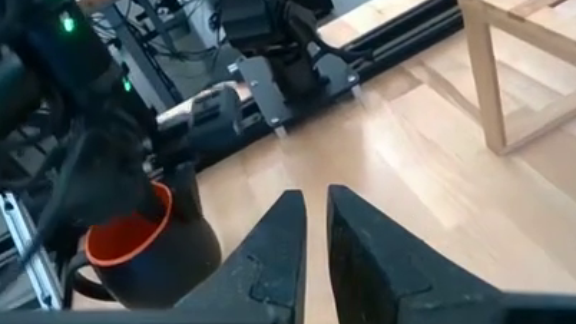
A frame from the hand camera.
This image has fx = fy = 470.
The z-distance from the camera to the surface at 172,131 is 0.343 meters.
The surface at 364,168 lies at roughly 0.486 meters from the camera.
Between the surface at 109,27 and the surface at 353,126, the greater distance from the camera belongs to the surface at 109,27.
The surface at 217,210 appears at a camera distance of 0.530 meters.
